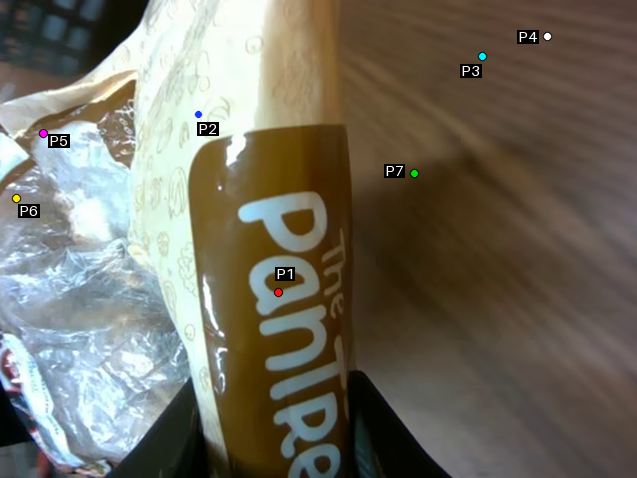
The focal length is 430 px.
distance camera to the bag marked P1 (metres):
0.064
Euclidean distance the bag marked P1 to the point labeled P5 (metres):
0.135
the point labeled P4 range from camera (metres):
0.200
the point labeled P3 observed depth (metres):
0.216
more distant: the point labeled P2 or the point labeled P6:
point labeled P6
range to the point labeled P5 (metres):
0.149
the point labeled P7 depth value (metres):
0.228
